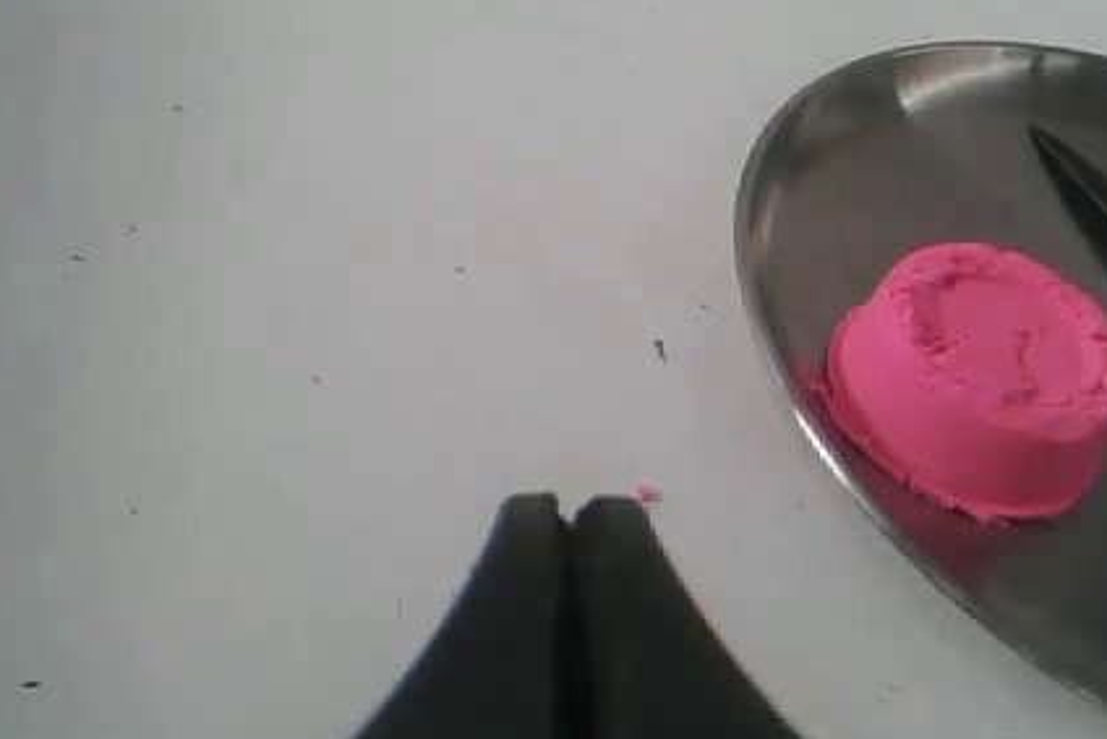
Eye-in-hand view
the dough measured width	6.9 cm
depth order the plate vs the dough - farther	the plate
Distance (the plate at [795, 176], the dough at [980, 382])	10.2 cm
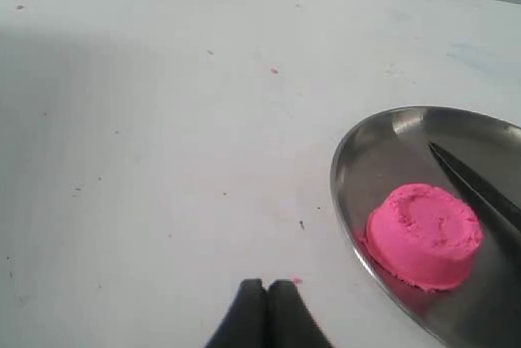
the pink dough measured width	7.0 cm
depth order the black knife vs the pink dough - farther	the black knife
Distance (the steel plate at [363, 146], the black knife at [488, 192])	10.5 cm
